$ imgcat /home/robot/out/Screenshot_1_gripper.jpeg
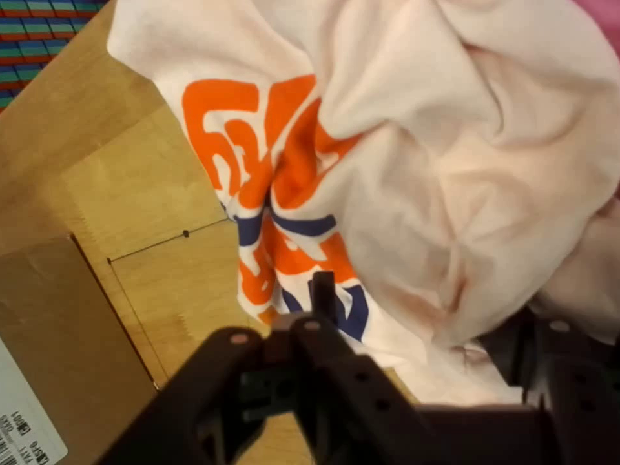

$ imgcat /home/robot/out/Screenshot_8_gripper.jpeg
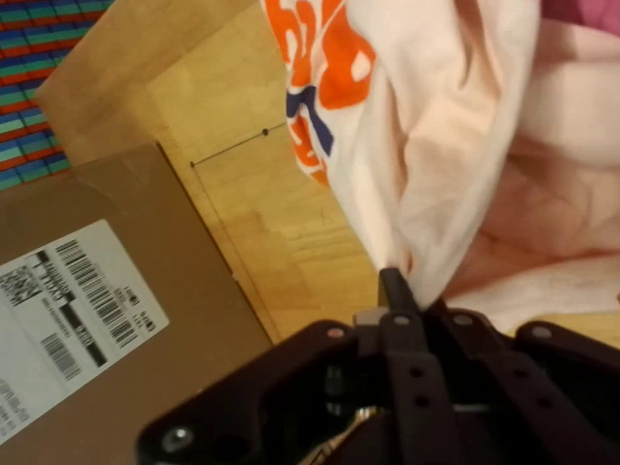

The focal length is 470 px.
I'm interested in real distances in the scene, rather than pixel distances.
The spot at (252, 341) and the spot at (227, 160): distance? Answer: Approx. 17.9 cm.
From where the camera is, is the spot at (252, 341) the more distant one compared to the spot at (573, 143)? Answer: Yep.
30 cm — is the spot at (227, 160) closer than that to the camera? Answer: Nope.
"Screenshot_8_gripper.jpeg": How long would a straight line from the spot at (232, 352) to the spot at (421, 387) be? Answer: Approx. 37.3 cm.
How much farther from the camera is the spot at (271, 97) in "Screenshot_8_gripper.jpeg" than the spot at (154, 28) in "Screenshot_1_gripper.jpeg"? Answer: 16.5 cm.
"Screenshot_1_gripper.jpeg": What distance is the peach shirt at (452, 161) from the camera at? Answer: Approx. 13.8 cm.
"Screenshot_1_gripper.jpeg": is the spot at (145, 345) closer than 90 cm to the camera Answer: Yep.
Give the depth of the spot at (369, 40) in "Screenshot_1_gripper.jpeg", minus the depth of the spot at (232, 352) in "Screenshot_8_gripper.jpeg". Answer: -31.1 cm.
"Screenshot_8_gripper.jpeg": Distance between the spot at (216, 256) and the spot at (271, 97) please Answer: Approx. 18.2 cm.
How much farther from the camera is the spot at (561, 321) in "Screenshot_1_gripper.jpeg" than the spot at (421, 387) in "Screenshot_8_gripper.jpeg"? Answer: 3.3 cm.
